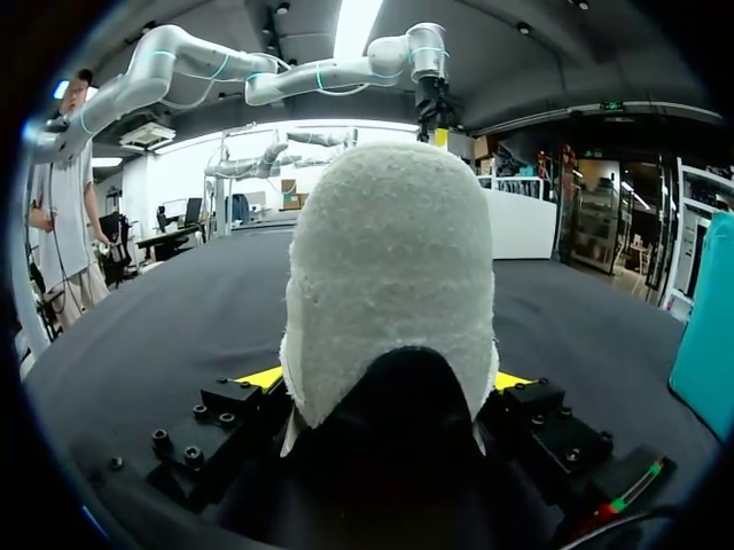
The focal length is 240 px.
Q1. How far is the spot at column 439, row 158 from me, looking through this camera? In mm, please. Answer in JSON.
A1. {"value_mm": 62}

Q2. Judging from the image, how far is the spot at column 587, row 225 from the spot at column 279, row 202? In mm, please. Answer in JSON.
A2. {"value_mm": 5938}

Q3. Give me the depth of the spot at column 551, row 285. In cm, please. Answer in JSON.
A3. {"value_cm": 32.0}

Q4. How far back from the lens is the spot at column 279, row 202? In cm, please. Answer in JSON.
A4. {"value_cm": 393.6}

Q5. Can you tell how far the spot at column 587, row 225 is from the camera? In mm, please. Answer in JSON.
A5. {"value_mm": 3371}

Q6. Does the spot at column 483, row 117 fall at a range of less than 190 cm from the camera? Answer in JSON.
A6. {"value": false}

